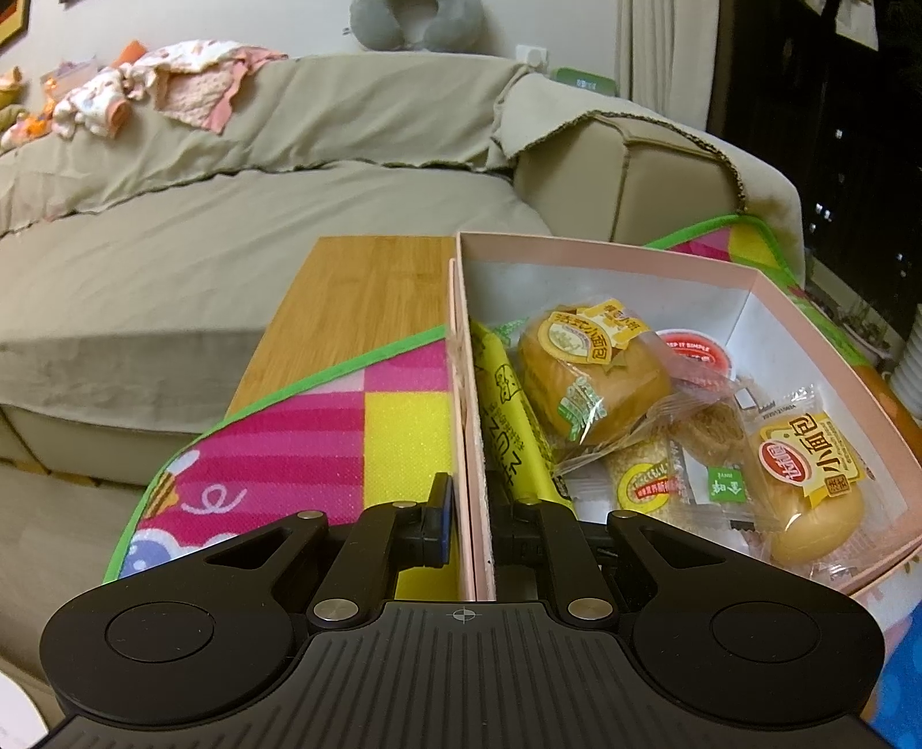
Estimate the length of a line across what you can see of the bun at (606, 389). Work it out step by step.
Real size ≈ 5.5 cm
Opposite edges: (523, 374), (660, 399)
Size in the image = √((660 − 523)² + (399 − 374)²) = 139 px
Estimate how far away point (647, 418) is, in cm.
15.1
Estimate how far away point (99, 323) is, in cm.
41.1
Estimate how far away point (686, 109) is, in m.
0.624
